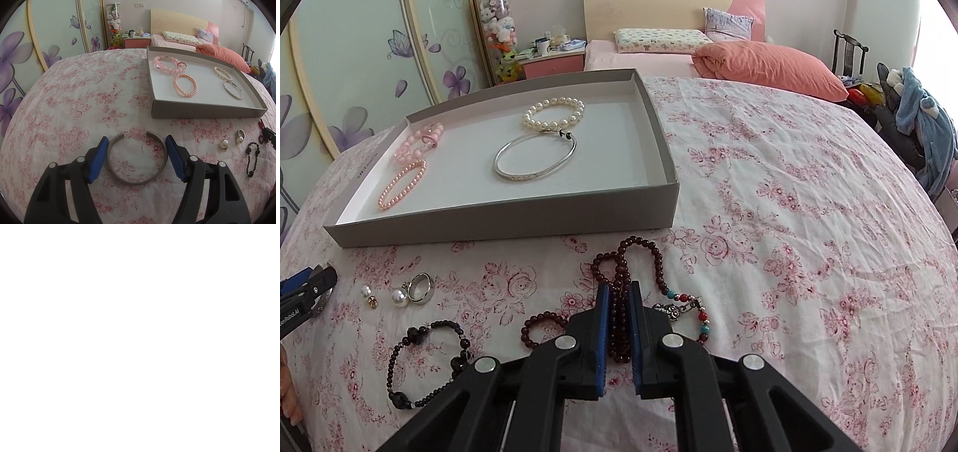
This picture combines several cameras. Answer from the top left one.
In terms of distance to the camera, between pixel (60, 128) and the bed near (72, 96) the larger belongs to the bed near (72, 96).
When pixel (49, 80) and pixel (195, 50) are compared by camera distance, the farther is pixel (195, 50).
The depth at pixel (185, 73) is 8.4 in.
The estimated distance from the bed near (72, 96) to pixel (195, 50) is 65.0 in.
In camera coordinates, pixel (151, 44) has a depth of 58.4 in.
In this image, the depth of pixel (151, 62) is roughly 9.2 in.
From the viewpoint of this photo, pixel (207, 70) is 9.1 in away.
